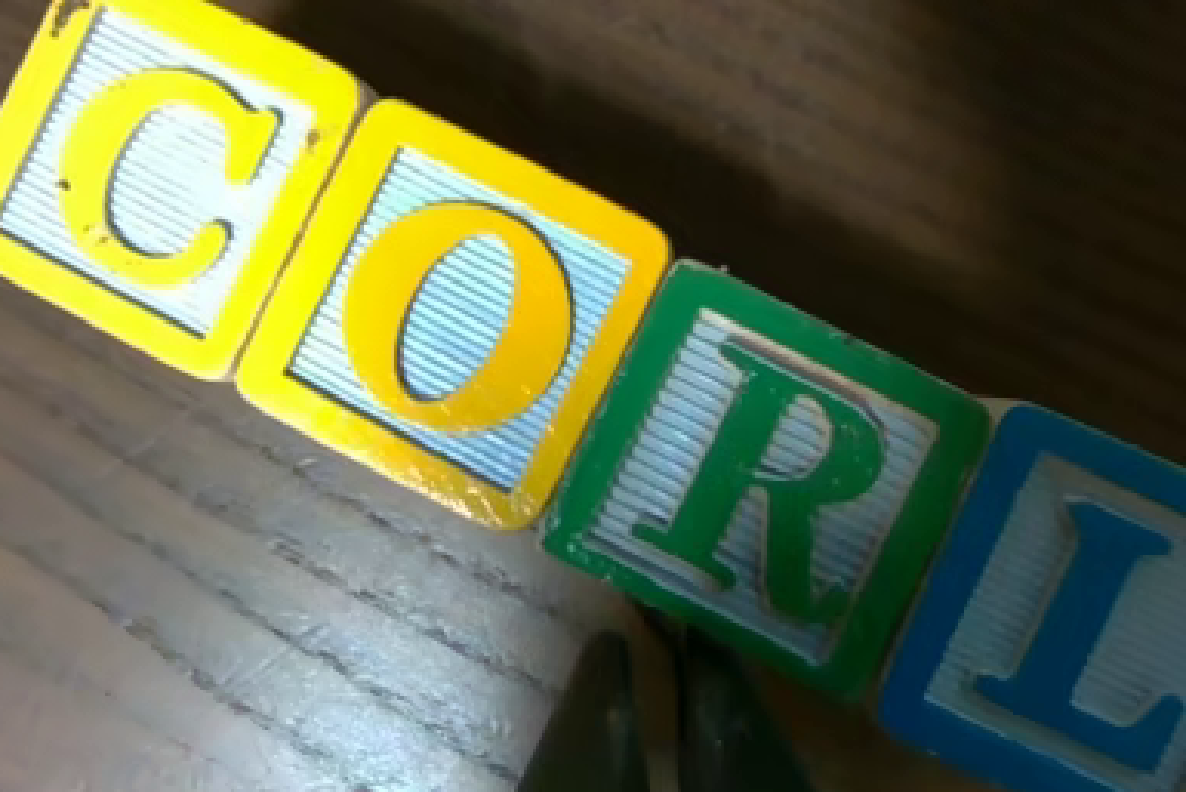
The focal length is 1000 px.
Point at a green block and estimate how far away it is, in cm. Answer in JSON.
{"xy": [777, 454], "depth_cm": 8.2}
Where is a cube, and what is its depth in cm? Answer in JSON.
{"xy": [1125, 590], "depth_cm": 8.1}
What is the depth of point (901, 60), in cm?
11.2
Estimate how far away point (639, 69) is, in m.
0.113
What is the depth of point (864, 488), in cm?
8.2
